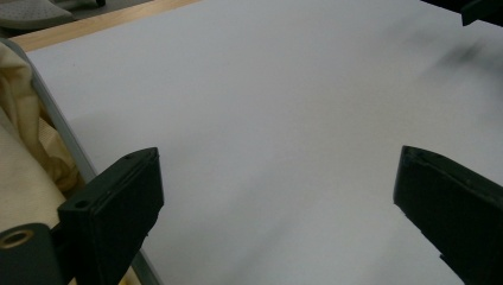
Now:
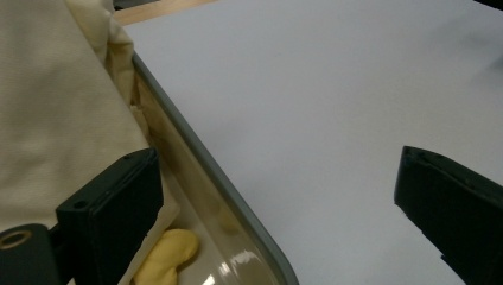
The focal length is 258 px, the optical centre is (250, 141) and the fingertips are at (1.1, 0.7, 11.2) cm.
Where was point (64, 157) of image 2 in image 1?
out of view
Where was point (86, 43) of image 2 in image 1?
out of view
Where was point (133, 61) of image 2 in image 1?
[32, 84]
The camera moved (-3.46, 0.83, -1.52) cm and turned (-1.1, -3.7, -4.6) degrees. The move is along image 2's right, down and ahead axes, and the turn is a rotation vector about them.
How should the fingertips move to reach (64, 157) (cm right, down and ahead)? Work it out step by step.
In image 1: out of view, so can't triangulate
Estimated depth: about 12.0 cm
Right of the camera: about -8.8 cm
Down from the camera: about 0.7 cm
Offset = (right, down, depth) - fingertips = (-8.8, 0.7, 12.0) - (1.1, 0.7, 11.2) = (-9.9, 0.0, 0.8) cm
Between the fingers? no
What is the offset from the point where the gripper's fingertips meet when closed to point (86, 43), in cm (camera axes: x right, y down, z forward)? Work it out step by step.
In image 1: out of view, so can't triangulate
Estimated depth: about 12.3 cm
Right of the camera: about -7.9 cm
Down from the camera: about -4.8 cm
Offset = (right, down, depth) - fingertips = (-7.9, -4.8, 12.3) - (1.1, 0.7, 11.2) = (-9.0, -5.5, 1.1) cm
Between the fingers? no
